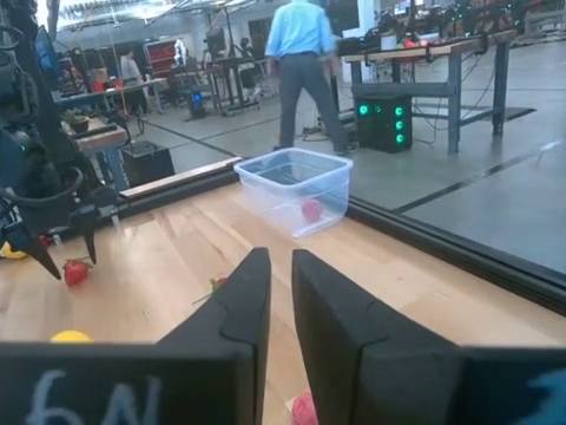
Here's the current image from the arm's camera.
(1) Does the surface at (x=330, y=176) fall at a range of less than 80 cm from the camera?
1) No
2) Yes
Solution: 2)
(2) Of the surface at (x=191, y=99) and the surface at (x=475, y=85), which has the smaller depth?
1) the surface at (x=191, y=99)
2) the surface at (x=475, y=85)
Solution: 2)
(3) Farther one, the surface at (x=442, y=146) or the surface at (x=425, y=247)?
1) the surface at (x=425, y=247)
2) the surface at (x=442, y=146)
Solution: 2)
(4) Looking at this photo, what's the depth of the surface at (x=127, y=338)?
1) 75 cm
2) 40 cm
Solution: 2)
